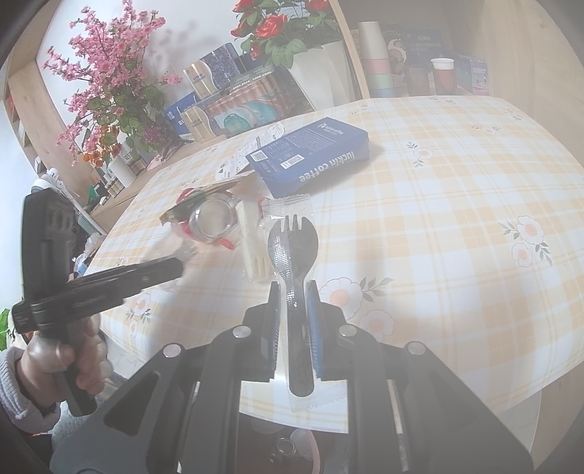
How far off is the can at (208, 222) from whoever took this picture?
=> 25.6 centimeters
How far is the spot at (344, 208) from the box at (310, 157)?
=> 7.6 centimeters
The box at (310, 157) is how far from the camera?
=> 26.0 centimeters
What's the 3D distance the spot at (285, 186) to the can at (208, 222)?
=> 10.2 centimeters
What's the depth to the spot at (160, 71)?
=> 75.6 centimeters
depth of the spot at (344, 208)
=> 24.1 centimeters
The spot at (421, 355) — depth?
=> 6.1 centimeters
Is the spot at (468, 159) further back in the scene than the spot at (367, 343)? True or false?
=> true
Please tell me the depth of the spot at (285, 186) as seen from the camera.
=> 25.5 centimeters
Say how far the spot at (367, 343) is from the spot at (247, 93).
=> 62.2 centimeters
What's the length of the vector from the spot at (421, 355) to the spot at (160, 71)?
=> 131.1 centimeters
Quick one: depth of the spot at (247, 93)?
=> 51.0 centimeters
